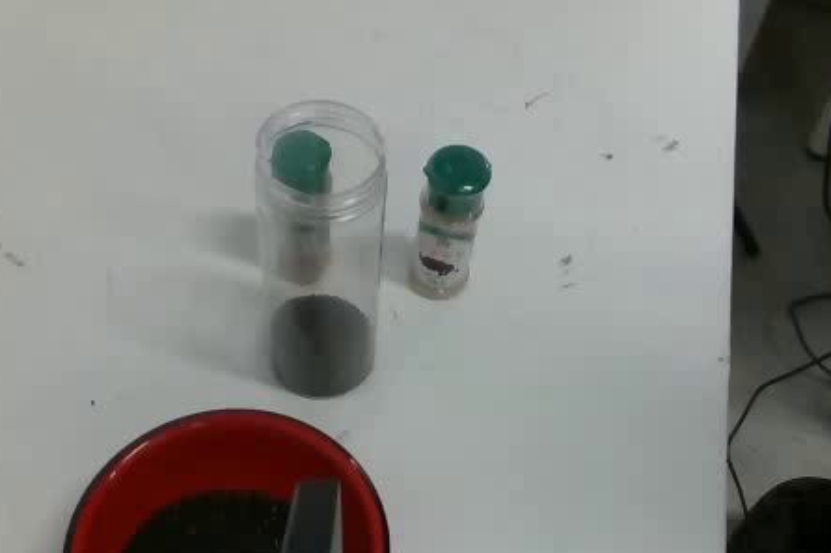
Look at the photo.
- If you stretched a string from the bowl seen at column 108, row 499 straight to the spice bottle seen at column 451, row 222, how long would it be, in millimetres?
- About 245 millimetres apart.
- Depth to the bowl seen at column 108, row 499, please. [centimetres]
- I'd say 57 centimetres.
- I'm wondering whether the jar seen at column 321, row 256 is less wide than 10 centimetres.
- yes
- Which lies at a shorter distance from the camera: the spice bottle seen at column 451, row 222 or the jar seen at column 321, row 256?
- The jar sits closer.
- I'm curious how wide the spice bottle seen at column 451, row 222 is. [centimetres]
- I'd estimate 3 centimetres.
